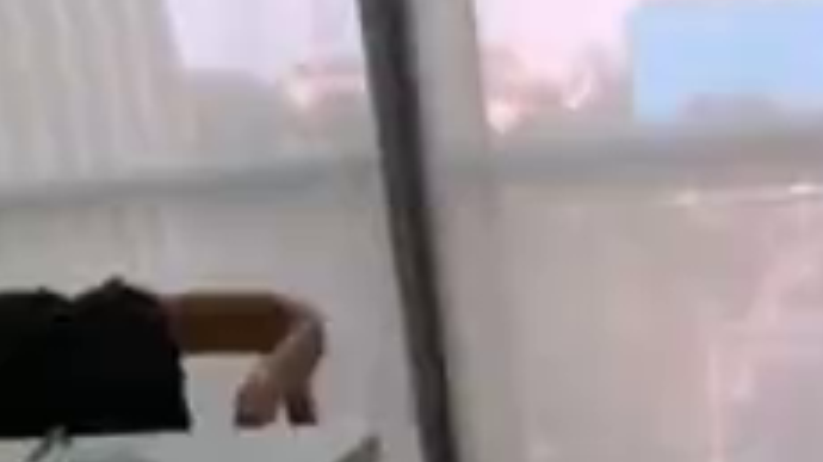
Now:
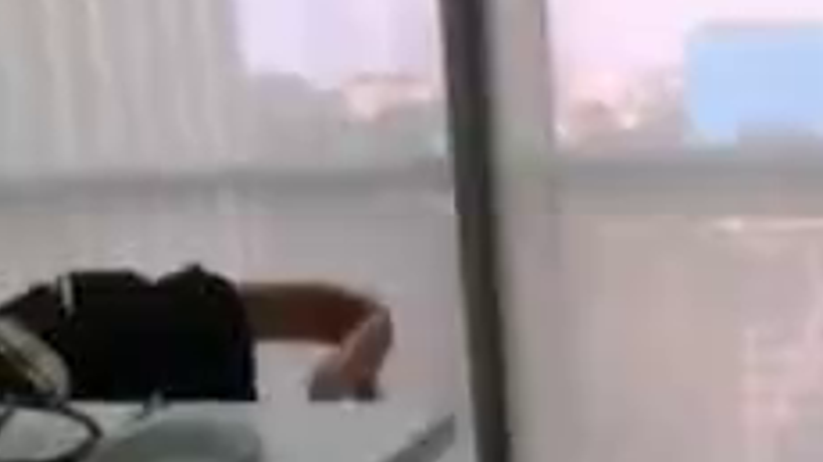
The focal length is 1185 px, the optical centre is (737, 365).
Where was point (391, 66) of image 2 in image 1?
[327, 57]
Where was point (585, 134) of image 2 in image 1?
[522, 117]
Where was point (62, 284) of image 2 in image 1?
out of view
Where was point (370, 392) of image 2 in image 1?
[302, 404]
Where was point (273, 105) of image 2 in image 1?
[191, 108]
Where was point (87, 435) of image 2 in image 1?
out of view
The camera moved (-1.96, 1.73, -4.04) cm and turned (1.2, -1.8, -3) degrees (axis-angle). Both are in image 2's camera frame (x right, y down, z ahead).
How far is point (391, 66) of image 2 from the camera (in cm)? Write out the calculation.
Match in image 1: (327, 57)
Lens distortion: small
Corrected for the turn = (327, 57) rotated by (-1.2, 1.8, 3) degrees = (386, 67)
Disparity in x = 386 − 391 = -5 px, too small to triangulate
Depth by eye ≈ 189.7 cm
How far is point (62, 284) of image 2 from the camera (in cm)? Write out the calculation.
Match in image 1: out of view, so can't triangulate
Depth by eye ≈ 169.4 cm
